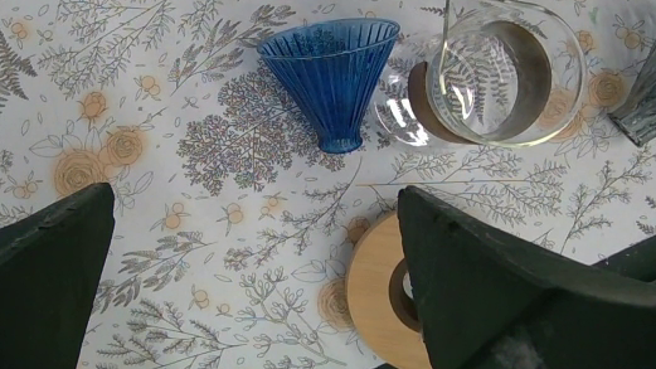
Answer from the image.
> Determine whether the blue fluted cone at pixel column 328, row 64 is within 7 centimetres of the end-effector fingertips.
no
